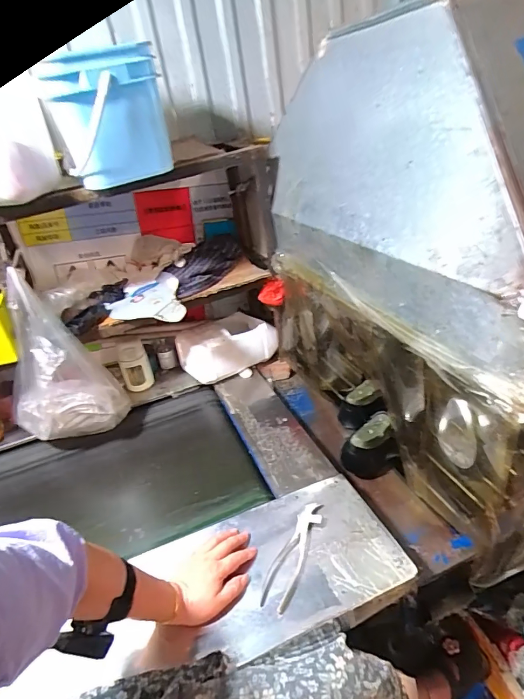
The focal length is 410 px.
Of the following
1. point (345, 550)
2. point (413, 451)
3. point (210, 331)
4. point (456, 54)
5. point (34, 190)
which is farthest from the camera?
point (210, 331)

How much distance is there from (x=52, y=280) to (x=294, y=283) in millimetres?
644

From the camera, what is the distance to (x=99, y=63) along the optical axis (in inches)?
25.05

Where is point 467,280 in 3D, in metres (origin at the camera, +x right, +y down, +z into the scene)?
(0.255, -0.085, 0.508)

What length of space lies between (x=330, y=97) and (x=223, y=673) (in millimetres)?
920

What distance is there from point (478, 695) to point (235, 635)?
0.702 m

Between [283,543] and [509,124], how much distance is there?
0.670 meters

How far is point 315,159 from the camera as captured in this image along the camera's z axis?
2.730 ft

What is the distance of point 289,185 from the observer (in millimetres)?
937

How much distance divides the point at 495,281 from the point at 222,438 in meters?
0.679

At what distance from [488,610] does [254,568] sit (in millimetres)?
557

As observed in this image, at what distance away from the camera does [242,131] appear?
3.597 feet

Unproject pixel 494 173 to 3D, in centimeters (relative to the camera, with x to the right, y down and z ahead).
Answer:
(27.2, -20.6, 47.7)

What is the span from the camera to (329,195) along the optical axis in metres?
0.783

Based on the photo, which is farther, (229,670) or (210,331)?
(210,331)

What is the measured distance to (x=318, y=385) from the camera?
1.171 metres

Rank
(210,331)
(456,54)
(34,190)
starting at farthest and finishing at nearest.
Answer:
1. (210,331)
2. (34,190)
3. (456,54)

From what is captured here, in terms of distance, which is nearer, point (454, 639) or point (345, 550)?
point (345, 550)

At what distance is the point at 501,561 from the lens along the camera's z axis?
679 mm

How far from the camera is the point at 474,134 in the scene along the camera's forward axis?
0.496 meters

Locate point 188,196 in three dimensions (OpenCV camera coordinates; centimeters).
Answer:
(-20.1, -42.0, 111.6)

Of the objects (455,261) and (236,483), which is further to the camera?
(236,483)

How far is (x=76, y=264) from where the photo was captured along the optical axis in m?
1.089
